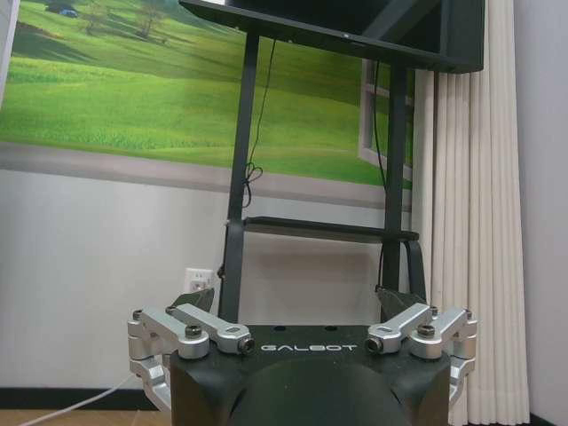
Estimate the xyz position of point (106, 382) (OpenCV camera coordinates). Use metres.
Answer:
(-0.520, 0.503, 1.036)

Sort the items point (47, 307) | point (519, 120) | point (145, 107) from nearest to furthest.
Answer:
point (47, 307), point (145, 107), point (519, 120)

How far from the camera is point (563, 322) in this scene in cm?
105.7

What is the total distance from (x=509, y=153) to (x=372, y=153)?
472 millimetres

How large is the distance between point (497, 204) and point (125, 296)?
125.8cm

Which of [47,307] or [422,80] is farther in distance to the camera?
[422,80]

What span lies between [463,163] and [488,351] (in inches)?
24.47

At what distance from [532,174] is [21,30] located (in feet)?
5.74

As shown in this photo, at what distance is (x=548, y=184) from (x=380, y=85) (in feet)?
2.17

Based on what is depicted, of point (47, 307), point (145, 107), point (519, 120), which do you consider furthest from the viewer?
point (519, 120)

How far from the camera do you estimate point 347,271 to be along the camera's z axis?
3.971 ft

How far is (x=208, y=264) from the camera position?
1126mm

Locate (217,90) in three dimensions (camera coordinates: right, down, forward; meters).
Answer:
(-0.210, -0.433, 1.192)

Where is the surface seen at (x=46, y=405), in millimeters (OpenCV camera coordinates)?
(-667, 544, 991)

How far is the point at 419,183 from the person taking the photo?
3.894 ft

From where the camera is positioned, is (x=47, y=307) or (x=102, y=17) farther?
(x=102, y=17)

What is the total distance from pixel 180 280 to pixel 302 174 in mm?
540

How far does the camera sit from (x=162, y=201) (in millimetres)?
1122

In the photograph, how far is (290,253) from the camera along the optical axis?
1.18m

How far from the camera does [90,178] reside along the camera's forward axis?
1089 millimetres

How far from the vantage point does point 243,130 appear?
3.420 ft

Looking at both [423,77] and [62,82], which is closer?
[62,82]

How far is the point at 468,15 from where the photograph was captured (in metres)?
1.12
